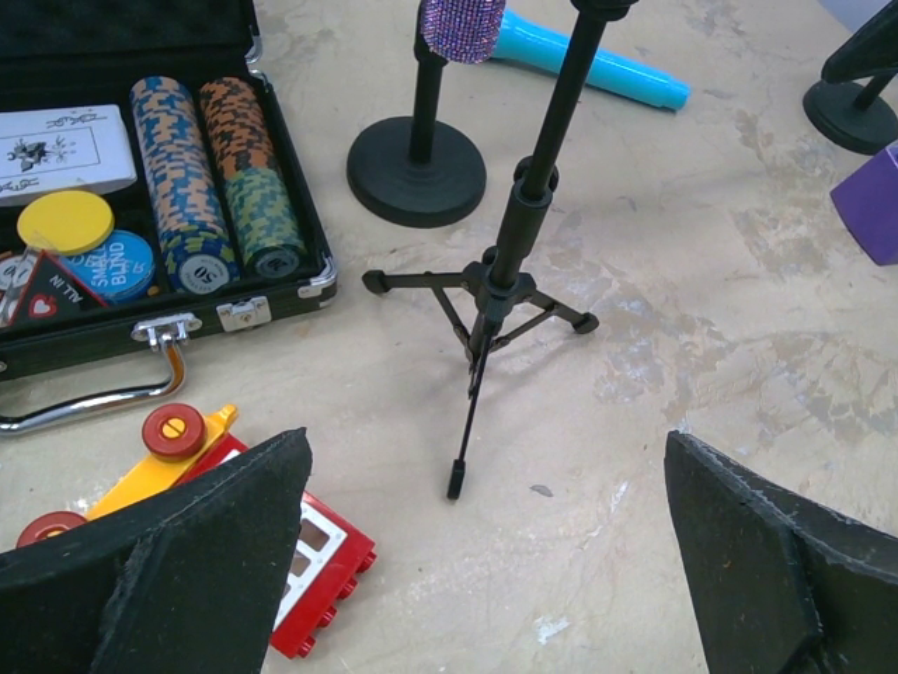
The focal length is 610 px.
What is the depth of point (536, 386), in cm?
41.3
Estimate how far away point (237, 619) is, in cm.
10.6
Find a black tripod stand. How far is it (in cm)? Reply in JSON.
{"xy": [491, 280], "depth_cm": 32.3}
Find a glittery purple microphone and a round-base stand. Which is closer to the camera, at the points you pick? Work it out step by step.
Glittery purple microphone: at (451, 34), depth: about 28.4 cm
Round-base stand: at (421, 195), depth: about 45.7 cm
Compare the depths: 28.4 < 45.7
Closer: glittery purple microphone
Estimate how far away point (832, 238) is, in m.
0.563
